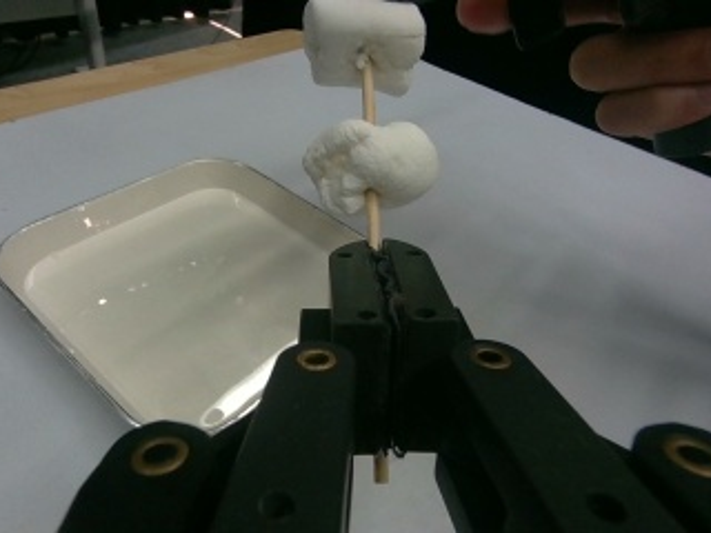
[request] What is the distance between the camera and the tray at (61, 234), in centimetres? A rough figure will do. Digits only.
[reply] 24
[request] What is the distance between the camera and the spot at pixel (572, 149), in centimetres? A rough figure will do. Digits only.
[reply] 44
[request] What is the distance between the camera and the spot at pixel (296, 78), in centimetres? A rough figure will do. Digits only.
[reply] 46
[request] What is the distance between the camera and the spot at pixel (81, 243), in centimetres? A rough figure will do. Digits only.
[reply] 25
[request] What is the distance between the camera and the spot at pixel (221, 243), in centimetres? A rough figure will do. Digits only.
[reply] 27
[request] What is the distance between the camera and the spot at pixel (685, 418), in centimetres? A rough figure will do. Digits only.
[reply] 24
